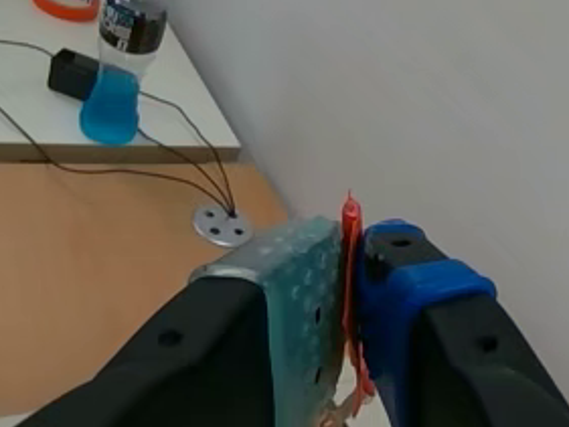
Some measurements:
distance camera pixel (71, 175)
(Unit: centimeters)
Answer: 99.0 centimeters.
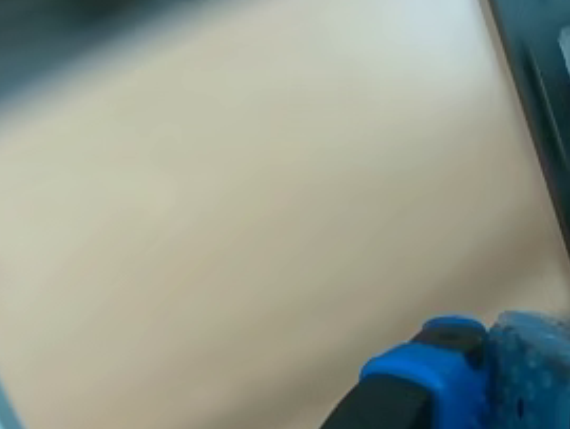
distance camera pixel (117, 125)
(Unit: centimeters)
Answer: 32.9 centimeters.
